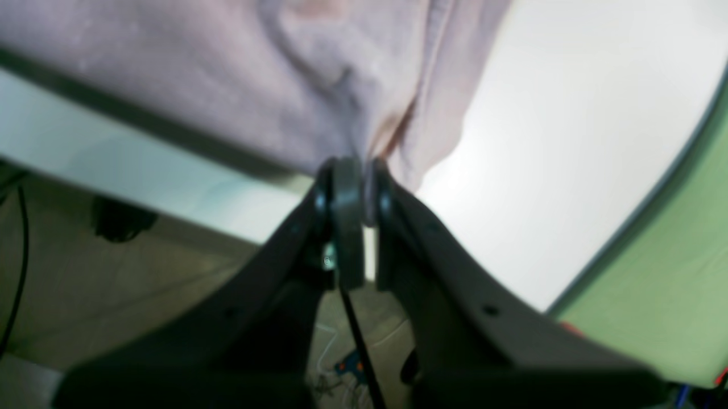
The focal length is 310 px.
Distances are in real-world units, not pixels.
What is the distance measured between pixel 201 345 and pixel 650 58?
223 millimetres

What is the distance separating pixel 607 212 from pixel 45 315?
1.287 m

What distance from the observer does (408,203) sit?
0.093m

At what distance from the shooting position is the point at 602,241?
20.6cm

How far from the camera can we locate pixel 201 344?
50 mm

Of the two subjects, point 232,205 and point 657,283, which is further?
point 657,283

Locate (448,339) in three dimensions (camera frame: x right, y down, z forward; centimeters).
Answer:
(1.8, 2.9, 6.7)

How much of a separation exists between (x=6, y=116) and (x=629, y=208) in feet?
1.008

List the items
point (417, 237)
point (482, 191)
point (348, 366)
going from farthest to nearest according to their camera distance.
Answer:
point (348, 366), point (482, 191), point (417, 237)

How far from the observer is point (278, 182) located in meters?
0.135

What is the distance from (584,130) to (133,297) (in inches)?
44.71

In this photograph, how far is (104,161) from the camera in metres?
0.114

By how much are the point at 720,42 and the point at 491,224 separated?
157mm

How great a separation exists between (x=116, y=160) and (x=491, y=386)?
5.43 inches

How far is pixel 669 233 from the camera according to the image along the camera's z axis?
0.222 meters

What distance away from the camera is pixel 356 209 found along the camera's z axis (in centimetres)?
9.4

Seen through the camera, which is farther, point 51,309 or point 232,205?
point 51,309

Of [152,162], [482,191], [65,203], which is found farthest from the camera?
[65,203]

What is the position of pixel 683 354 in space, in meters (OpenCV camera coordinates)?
(0.333, 0.156, 0.319)

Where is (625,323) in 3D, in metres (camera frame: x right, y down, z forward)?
(0.219, 0.100, 0.259)

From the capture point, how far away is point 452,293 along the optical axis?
0.062 m

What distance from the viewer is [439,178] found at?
152 millimetres

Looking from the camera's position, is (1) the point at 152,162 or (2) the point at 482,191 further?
(2) the point at 482,191
